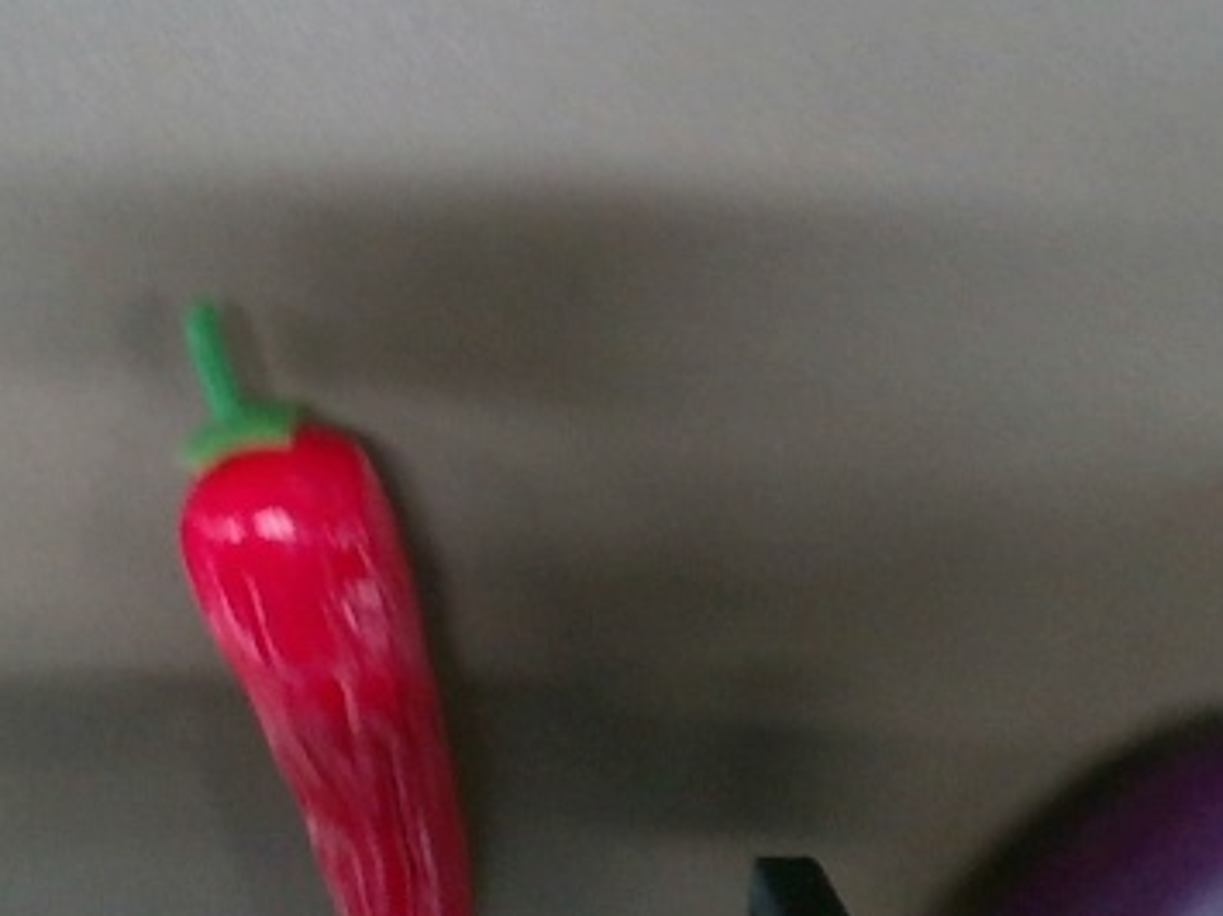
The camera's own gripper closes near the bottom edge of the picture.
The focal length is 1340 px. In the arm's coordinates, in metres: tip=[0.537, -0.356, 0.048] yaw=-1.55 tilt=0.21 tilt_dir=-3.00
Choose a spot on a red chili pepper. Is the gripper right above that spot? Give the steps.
Red chili pepper: at (339, 738)
Going straight down, the gripper lands at: (368, 734)
Error right in the image ≈ -0.004 m
Error up in the image ≈ -0.001 m
Image right, in the arm's axes = (cos(yaw), sin(yaw)) = (cos(-1.55), sin(-1.55)) = (0.021, -1.000)
Image up, in the arm's axes = (-sin(yaw), cos(yaw)) = (1.000, 0.021)
Move = error right × image right + error up × image up = -0.004 × (0.021, -1.000) + (-0.001) × (1.000, 0.021) = (-0.001, 0.004) m
Target = tip + move = (0.537, -0.356) + (-0.001, 0.004) = (0.536, -0.352) m
Length of the move = √((-0.001)² + 0.004²) = 0.004 m
Lined up (within 0.02 m)? 0.004 < 0.02, so yes
